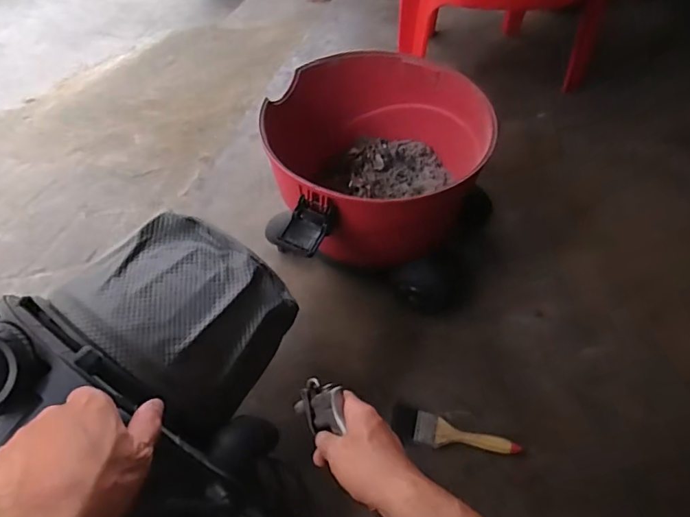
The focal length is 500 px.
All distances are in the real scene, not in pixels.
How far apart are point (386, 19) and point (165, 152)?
0.888 m

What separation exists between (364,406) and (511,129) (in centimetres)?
99.2

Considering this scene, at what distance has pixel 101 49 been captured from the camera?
2.129 m

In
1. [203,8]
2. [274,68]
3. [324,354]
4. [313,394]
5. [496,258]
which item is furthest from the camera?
[203,8]

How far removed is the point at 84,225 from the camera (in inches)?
42.46

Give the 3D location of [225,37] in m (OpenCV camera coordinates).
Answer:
(-0.409, -0.758, 1.701)

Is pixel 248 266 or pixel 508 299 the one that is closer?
pixel 248 266

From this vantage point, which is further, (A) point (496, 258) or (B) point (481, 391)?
(A) point (496, 258)

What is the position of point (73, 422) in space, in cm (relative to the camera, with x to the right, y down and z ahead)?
(-18.0, 10.9, 33.0)

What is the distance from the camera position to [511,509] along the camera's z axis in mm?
690

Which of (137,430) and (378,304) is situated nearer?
(137,430)

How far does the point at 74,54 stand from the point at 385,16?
1375mm

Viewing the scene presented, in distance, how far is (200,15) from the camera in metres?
2.298

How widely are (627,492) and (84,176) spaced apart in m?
1.265

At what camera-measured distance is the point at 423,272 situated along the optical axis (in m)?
0.793

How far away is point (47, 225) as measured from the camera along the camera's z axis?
110.6 centimetres

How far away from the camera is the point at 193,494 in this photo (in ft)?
1.453

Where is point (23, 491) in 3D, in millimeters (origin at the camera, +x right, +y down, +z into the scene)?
(-182, 133, 282)

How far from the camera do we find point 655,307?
34.36 inches

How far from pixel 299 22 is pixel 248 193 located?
83.3cm

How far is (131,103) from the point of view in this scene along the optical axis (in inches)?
57.53

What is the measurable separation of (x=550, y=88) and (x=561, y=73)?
0.151ft

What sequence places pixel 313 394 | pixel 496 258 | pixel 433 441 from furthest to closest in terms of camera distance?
pixel 496 258
pixel 433 441
pixel 313 394
